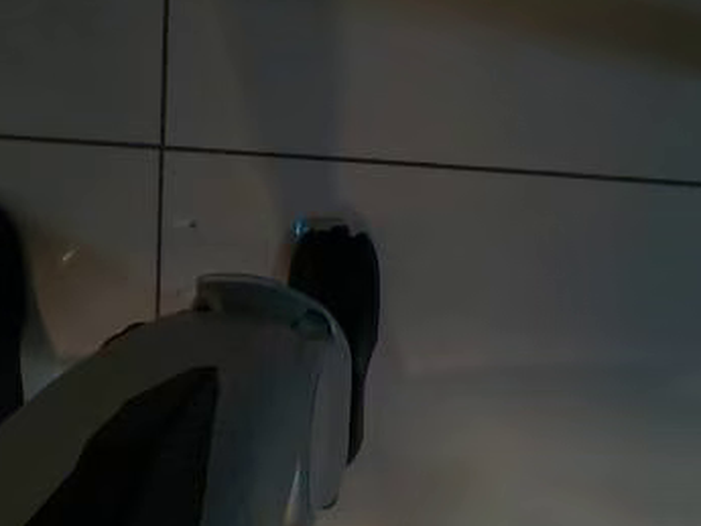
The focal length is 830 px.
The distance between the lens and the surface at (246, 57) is 61 centimeters.
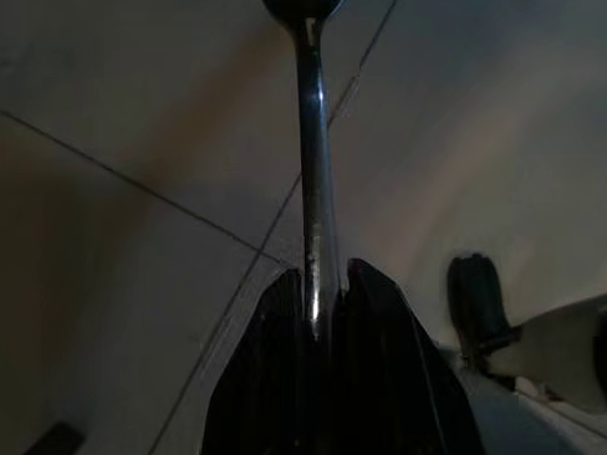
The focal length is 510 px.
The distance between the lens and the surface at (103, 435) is 65 centimeters.
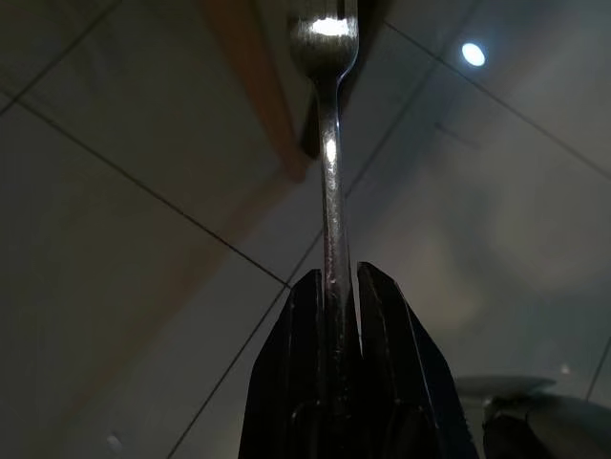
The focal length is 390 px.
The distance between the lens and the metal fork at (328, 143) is 12 centimeters.
